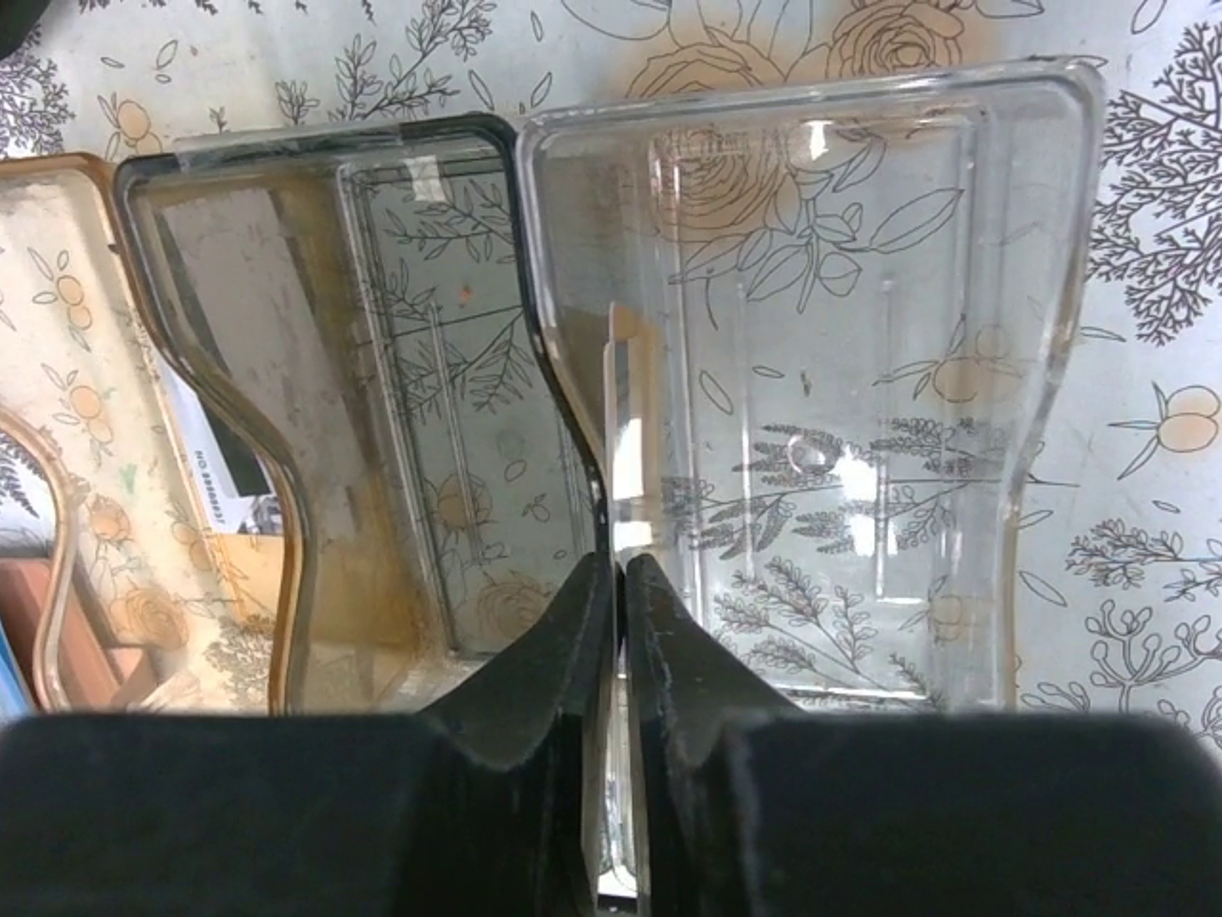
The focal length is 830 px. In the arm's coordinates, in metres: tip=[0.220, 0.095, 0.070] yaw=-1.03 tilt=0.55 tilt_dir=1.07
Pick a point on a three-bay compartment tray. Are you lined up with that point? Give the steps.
Three-bay compartment tray: at (800, 100)
Spot straight below the gripper: (699, 439)
Error right in the image ≈ 0.020 m
Error up in the image ≈ 0.078 m
Image right, in the arm's axes = (cos(yaw), sin(yaw)) = (cos(-1.03), sin(-1.03)) = (0.515, -0.857)
Image up, in the arm's axes = (-sin(yaw), cos(yaw)) = (0.857, 0.515)
Move = error right × image right + error up × image up = 0.020 × (0.515, -0.857) + 0.078 × (0.857, 0.515) = (0.077, 0.023) m
Target = tip + move = (0.220, 0.095) + (0.077, 0.023) = (0.297, 0.118) m
Distance to move = √(0.077² + 0.023²) = 0.080 m
Lined up (within 0.02 m)? 0.080 ≥ 0.02, so no
